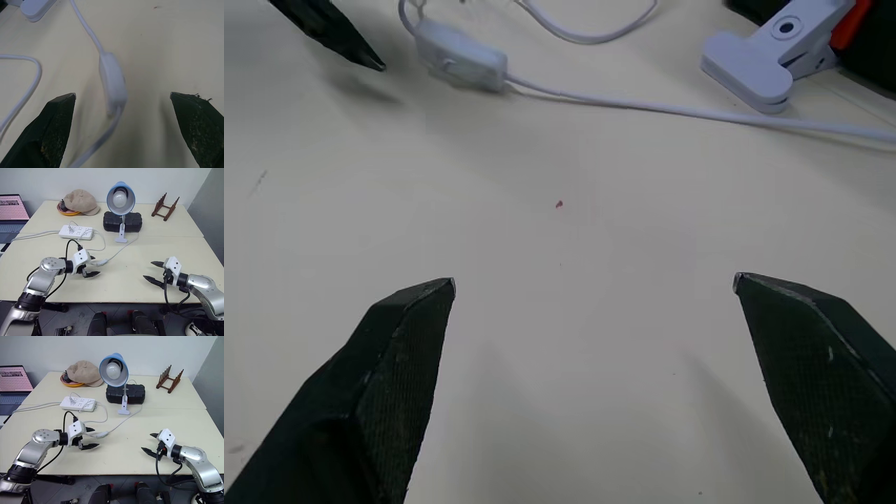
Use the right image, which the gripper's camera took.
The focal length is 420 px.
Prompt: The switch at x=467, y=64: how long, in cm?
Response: The actual length of the switch at x=467, y=64 is close to 6.3 cm.

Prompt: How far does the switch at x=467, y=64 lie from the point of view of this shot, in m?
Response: Looking through the camera, the switch at x=467, y=64 is about 0.257 m away.

